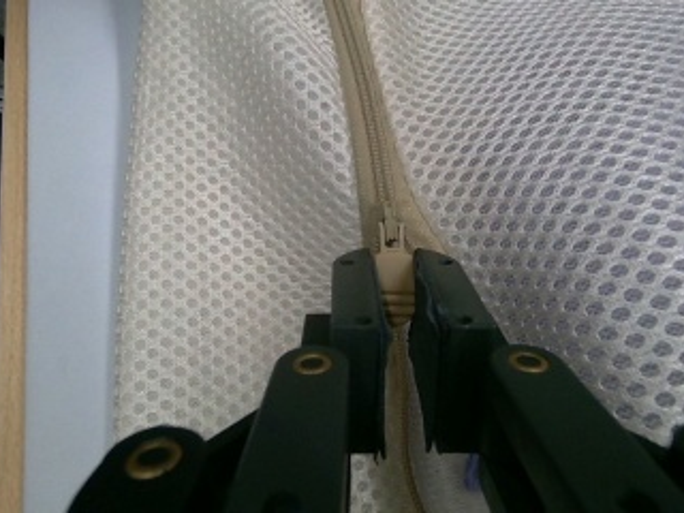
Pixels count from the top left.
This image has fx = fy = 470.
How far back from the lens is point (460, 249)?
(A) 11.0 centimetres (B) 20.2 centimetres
(A)
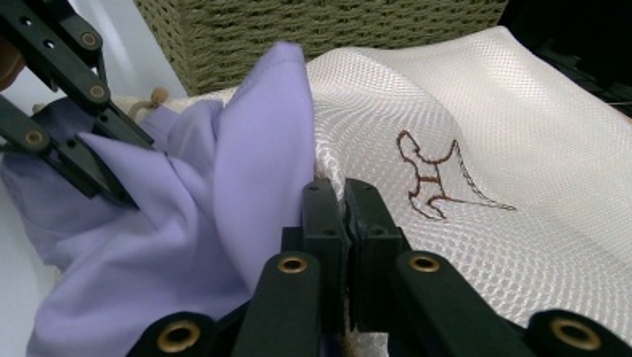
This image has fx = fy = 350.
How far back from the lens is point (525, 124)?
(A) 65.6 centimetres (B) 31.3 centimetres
(B)
